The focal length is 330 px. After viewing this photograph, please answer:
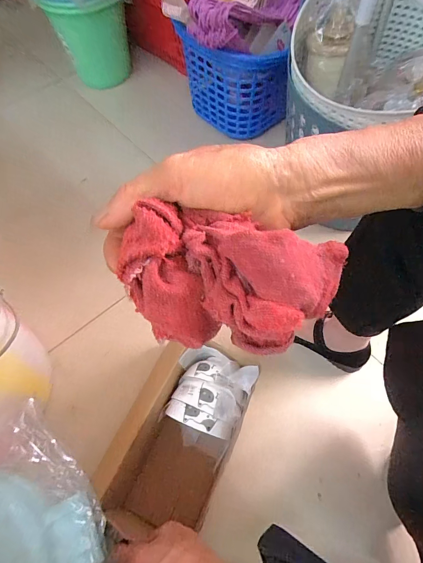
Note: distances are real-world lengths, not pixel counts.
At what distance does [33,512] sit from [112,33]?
111.0 centimetres

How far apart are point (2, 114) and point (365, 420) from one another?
1.282 m

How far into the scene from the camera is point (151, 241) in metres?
0.164

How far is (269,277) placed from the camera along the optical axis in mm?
153

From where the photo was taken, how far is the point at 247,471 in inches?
22.69

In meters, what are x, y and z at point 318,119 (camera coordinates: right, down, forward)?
(0.188, -0.285, 0.563)

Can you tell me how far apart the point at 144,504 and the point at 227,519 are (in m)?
0.135

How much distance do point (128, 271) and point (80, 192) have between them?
0.839 m

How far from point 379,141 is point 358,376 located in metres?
0.544

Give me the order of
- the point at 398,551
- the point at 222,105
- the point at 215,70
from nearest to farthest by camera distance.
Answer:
the point at 398,551
the point at 215,70
the point at 222,105

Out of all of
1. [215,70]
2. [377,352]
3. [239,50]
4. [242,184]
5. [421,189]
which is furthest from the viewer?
[215,70]

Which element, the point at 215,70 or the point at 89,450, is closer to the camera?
the point at 89,450

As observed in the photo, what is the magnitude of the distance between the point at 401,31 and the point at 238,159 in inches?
31.42

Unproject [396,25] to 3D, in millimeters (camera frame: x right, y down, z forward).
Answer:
(398, -550, 676)

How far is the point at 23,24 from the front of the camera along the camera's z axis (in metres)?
1.300

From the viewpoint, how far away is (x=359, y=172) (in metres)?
0.190

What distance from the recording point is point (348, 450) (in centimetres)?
58.6

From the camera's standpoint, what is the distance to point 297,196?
0.187 meters

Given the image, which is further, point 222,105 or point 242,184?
point 222,105

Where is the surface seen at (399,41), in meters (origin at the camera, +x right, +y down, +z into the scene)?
(0.412, -0.526, 0.690)

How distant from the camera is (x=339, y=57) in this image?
1.941 ft

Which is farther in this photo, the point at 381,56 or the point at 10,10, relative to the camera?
the point at 10,10

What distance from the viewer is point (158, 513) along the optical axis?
1.698 ft
